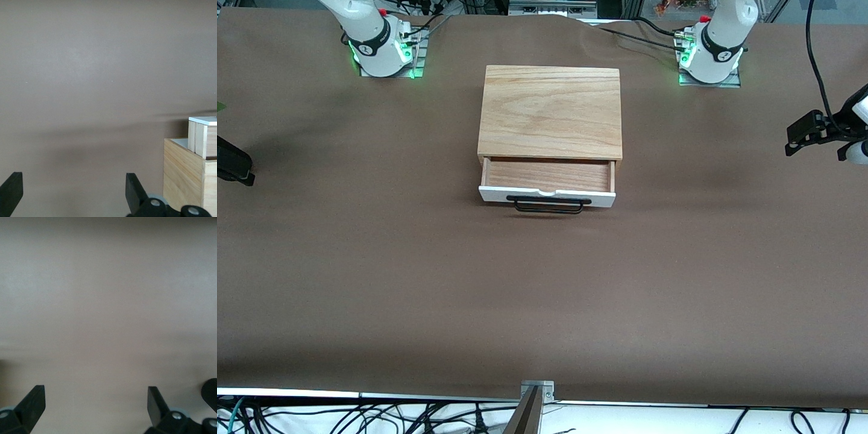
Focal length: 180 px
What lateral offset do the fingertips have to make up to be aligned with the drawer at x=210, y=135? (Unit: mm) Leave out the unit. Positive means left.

-316

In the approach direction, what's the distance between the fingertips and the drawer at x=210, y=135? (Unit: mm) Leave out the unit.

260

